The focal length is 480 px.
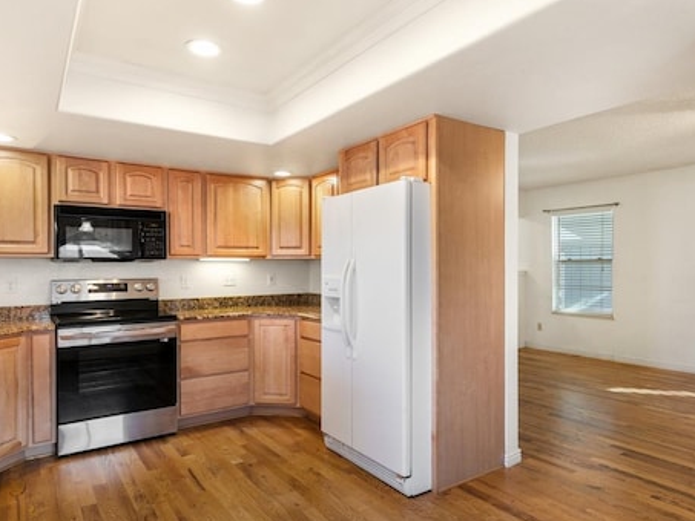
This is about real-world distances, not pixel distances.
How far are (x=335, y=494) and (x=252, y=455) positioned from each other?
0.80 m

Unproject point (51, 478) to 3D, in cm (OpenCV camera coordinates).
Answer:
(-180, 133, 297)

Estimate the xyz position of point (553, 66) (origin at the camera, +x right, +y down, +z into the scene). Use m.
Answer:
(0.90, -0.85, 2.06)

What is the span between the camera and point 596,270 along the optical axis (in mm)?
6413

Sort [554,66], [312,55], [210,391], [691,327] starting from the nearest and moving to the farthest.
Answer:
[554,66] → [312,55] → [210,391] → [691,327]

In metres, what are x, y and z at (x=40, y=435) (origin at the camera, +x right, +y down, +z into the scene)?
(-2.04, 1.17, 3.26)

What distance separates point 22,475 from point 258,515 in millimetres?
1641

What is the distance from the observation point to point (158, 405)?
3654mm

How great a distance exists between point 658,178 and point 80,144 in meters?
6.03

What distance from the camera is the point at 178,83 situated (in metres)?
2.98

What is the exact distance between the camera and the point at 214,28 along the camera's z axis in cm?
236

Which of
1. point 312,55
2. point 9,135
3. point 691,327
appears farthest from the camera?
point 691,327

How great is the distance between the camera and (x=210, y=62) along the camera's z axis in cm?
274

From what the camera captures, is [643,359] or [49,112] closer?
[49,112]

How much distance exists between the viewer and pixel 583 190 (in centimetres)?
642

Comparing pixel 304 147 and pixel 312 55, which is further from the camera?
pixel 304 147

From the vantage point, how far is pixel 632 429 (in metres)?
3.64

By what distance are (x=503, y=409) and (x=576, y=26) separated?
2.24 metres

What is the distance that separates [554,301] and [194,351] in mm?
5223

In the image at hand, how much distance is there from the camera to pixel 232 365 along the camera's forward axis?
3.99 meters

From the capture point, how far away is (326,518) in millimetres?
2444

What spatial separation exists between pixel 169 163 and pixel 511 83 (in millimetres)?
2747

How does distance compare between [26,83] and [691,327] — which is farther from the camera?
[691,327]
